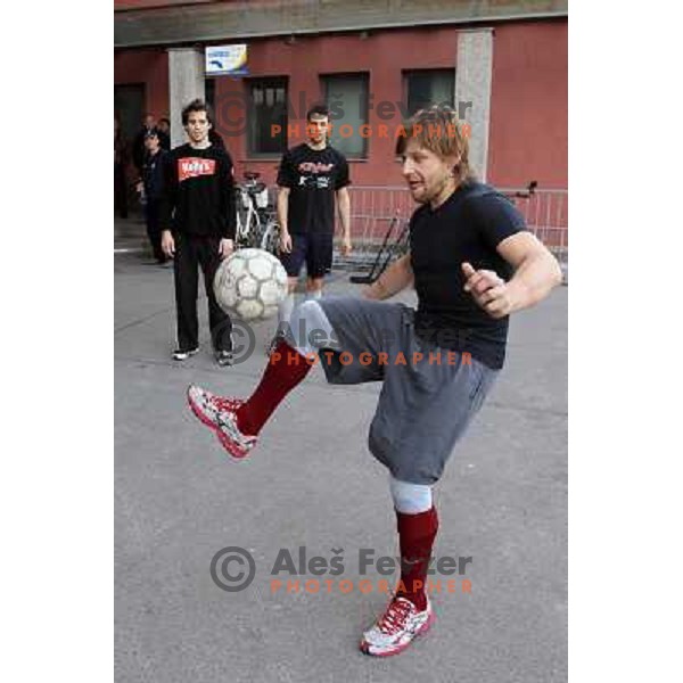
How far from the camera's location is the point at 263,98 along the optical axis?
543 inches

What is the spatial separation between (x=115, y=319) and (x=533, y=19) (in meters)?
7.78

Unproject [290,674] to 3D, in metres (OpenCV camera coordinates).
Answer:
(-0.17, 1.11, 2.47)

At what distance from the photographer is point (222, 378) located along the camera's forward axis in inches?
228

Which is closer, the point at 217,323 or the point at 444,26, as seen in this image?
the point at 217,323

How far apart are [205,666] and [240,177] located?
12.3 metres

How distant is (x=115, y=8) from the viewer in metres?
13.5

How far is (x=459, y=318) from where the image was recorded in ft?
8.29

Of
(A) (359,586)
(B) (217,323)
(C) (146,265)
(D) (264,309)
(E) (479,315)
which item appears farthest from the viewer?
(C) (146,265)

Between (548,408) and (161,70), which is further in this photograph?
(161,70)

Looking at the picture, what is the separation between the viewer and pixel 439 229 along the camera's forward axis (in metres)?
2.47

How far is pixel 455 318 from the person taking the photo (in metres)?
2.53

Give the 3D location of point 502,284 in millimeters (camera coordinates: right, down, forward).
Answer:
(445, -159, 2059)

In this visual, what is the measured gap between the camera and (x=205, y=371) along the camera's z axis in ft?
19.6

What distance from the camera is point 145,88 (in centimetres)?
1485

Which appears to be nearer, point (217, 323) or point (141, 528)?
point (141, 528)

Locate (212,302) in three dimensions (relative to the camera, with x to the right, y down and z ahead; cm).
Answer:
(-110, -33, 633)

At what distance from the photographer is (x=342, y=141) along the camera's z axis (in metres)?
13.6

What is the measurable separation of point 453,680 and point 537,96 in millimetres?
11143

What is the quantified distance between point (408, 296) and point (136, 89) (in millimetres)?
9426

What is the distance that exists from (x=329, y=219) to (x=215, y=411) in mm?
3657

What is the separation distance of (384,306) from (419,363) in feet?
0.99

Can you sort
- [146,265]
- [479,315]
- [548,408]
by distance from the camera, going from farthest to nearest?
[146,265]
[548,408]
[479,315]
